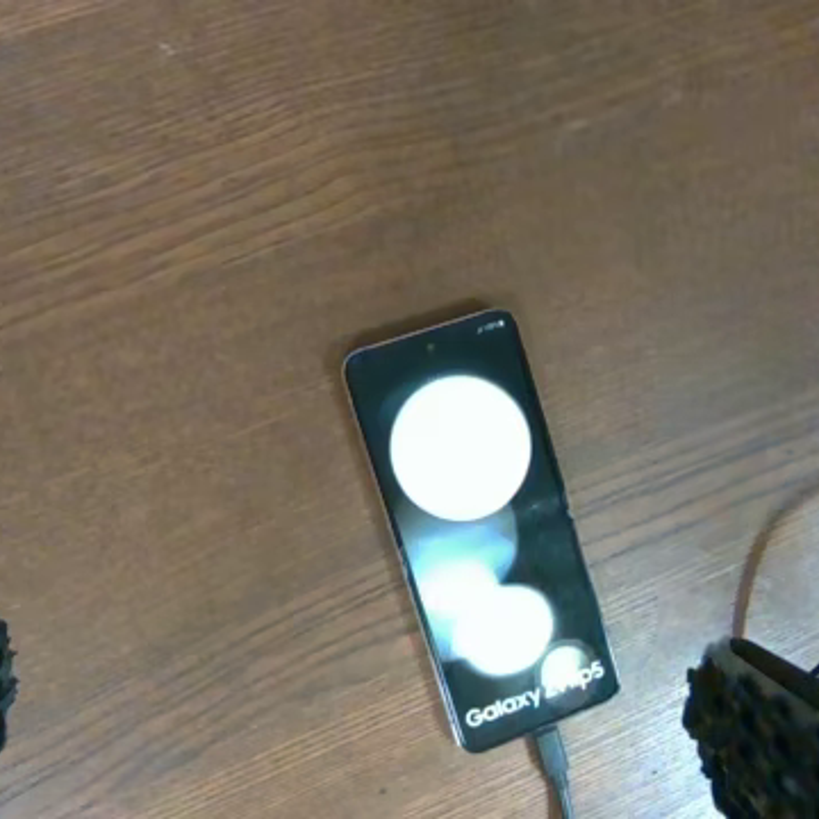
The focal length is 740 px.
In this picture, how far from the camera is the phone at [440, 383], in millimetres?
Answer:
Roughly 285 mm.
right shift needed to reach the phone at [440, 383]?
Answer:
Yes.
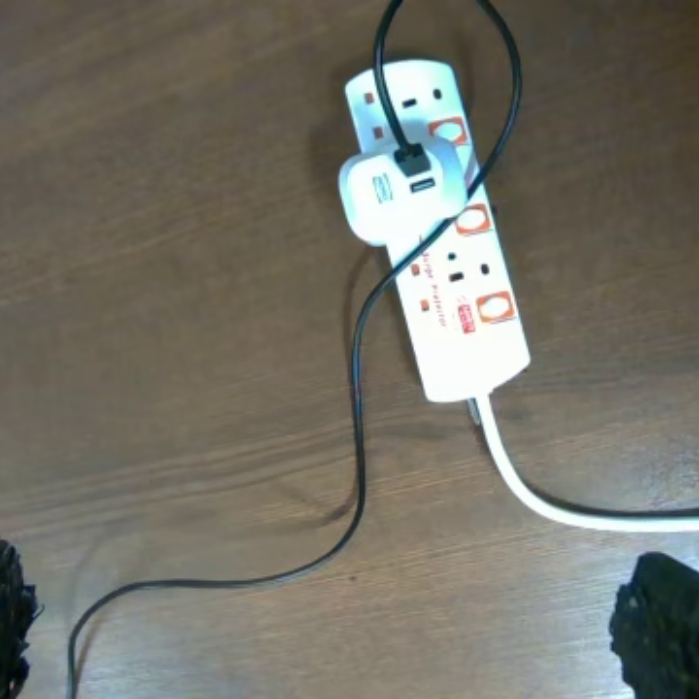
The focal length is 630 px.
In this picture, how far from the camera is the white plug adapter at [399, 204], in millimetres?
Answer:
Roughly 351 mm.
right shift needed to reach the socket at [459, 299]?
Answer:
Yes.
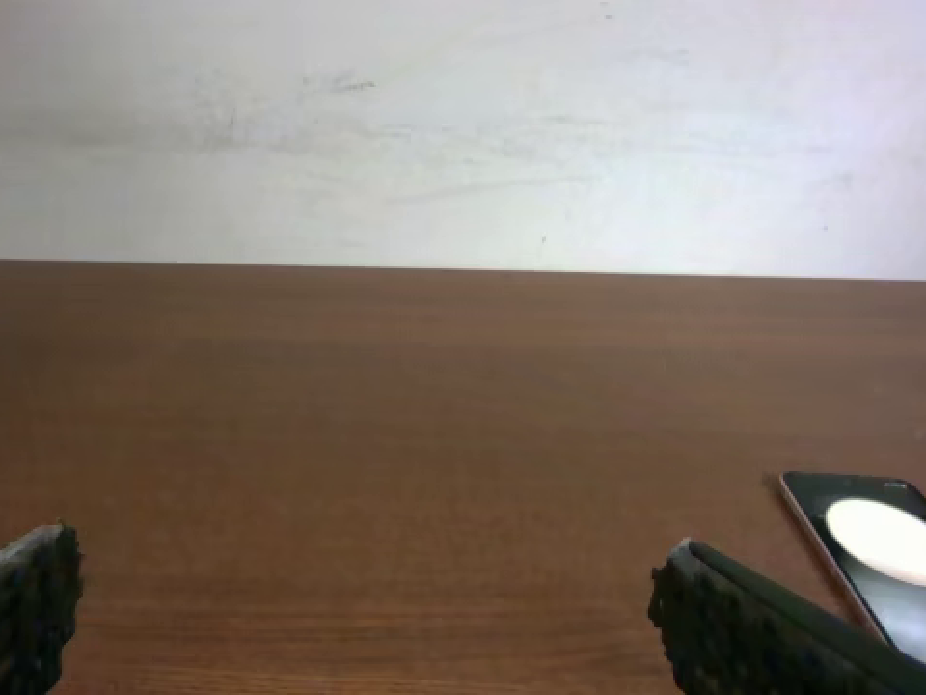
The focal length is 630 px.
In this picture, how far from the camera is the phone at [917, 580], in millimetres?
Answer:
Roughly 291 mm.
right shift needed to reach the phone at [917, 580]?
Answer:
Yes.
